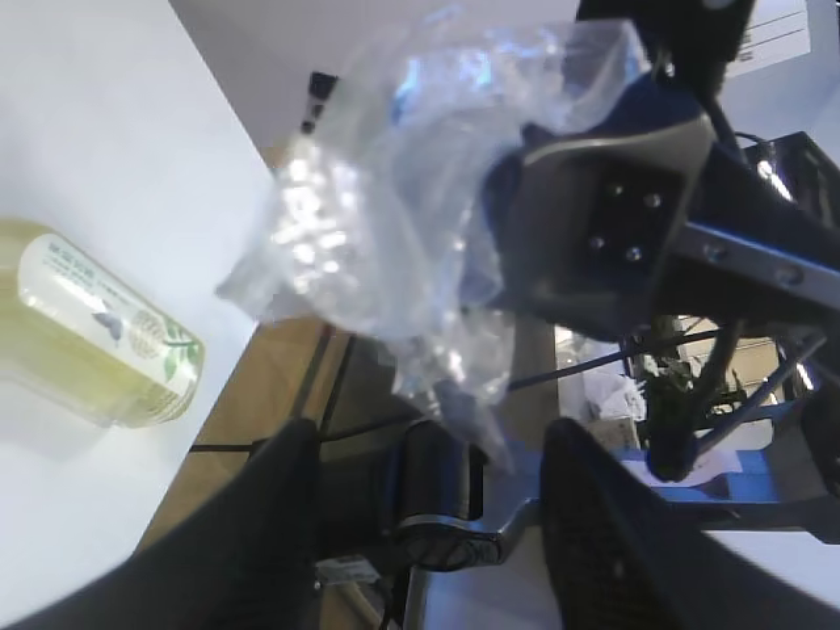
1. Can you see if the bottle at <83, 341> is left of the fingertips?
yes
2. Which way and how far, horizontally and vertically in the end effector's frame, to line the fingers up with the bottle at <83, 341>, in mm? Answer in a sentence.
The sideways and vertical offset from the gripper's axis to the bottle at <83, 341> is 179 millimetres to the left and 72 millimetres down.
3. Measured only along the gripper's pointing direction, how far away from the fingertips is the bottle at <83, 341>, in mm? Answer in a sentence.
In the gripper's forward direction, the gap from the tips to the bottle at <83, 341> measures 204 millimetres.
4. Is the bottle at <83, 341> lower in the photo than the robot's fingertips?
No.
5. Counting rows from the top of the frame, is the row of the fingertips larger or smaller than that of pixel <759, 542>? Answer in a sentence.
The row number is smaller for the fingertips.
